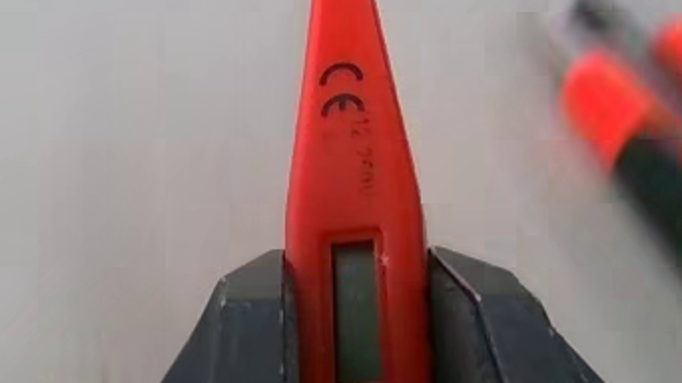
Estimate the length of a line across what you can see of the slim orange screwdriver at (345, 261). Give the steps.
Real size ≈ 1.6 cm
Edges: (286, 264), (425, 259)
Size in pixels = √((425 - 286)² + (264 - 259)²) = 139 px
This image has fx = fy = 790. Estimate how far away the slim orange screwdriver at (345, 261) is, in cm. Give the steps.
Depth = focal length · real size / size in pixels = 790 · 1.6 / 139 = 9.1 cm
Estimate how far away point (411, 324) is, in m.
0.09
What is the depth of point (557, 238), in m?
0.12
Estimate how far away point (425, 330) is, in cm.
8.6
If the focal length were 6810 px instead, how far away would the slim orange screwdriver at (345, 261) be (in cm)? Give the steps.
Depth = focal length · real size / size in pixels = 6810 · 1.6 / 139 = 78.4 cm
